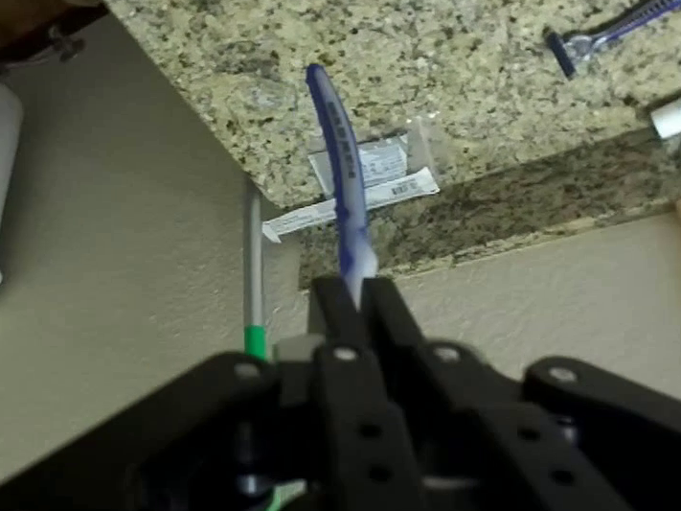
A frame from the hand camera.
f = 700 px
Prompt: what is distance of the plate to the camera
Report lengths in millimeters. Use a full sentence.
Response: I don't see a plate.

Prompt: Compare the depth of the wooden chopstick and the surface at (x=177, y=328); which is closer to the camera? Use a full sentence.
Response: The camera can't see the wooden chopstick from here.

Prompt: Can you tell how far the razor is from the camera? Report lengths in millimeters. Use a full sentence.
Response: Seen from the camera, the razor lies at a depth of 530 mm.

